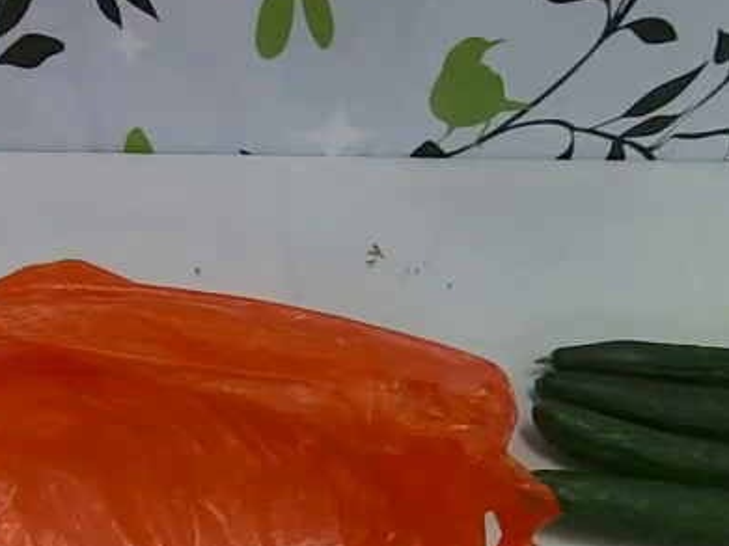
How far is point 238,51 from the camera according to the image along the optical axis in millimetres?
596

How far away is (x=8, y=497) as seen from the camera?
460mm

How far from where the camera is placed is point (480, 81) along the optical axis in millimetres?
646

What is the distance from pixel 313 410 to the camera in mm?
406

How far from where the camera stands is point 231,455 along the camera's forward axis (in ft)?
1.669

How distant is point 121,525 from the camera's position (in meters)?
0.461

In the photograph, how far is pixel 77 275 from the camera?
48.4 cm

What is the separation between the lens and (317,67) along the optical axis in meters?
0.616
